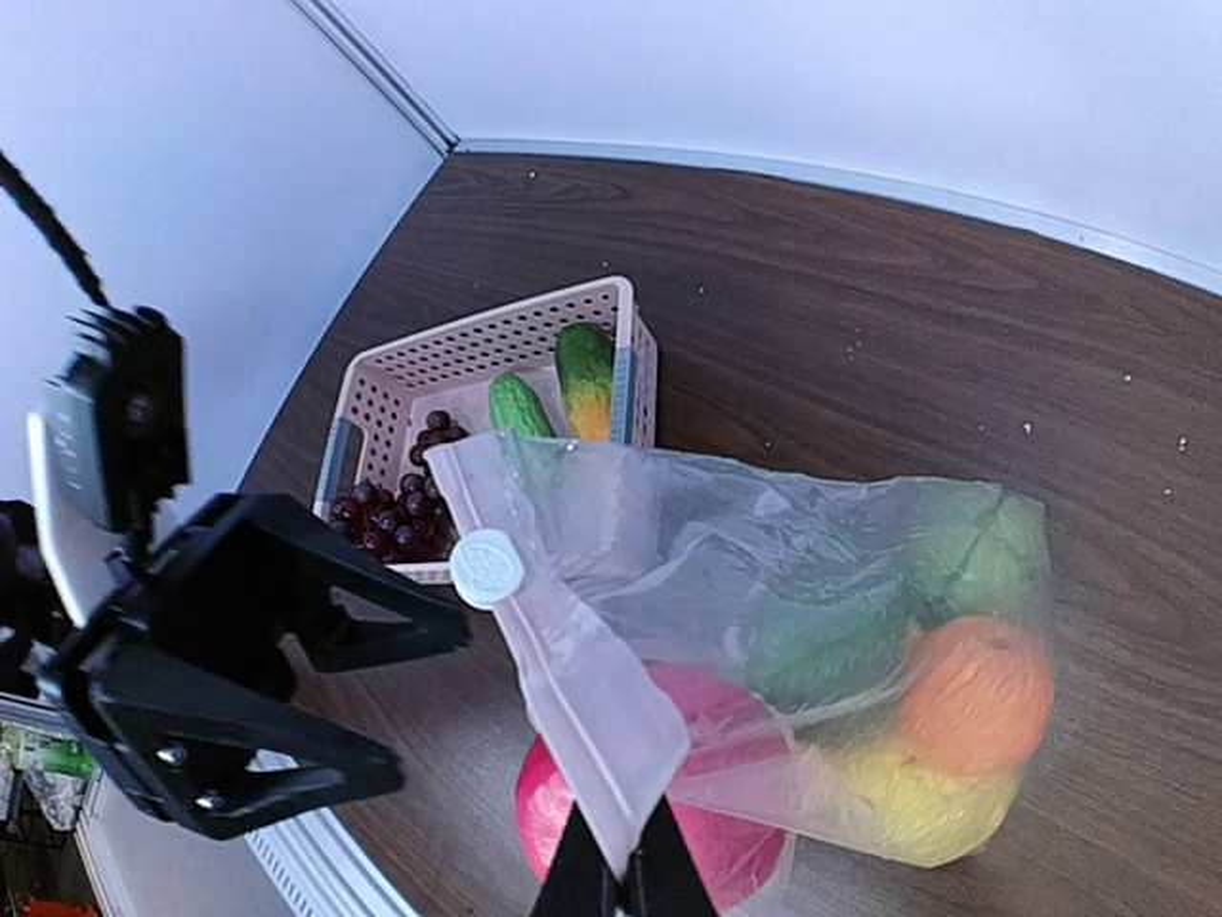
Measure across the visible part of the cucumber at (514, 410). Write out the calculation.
Actual span ≈ 4.0 cm
Opposite edges: (493, 421), (538, 400)
Apparent span = √((538 - 493)² + (421 - 400)²) = 50 px
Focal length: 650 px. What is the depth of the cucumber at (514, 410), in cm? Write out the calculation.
Distance = focal length × actual span / apparent span = 650 × 4.0 / 50 = 52.0 cm
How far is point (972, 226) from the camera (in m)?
0.433
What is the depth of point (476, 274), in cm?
67.3
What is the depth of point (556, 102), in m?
0.642
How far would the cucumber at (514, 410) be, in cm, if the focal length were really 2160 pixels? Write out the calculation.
Distance = focal length × actual span / apparent span = 2160 × 4.0 / 50 = 172.8 cm
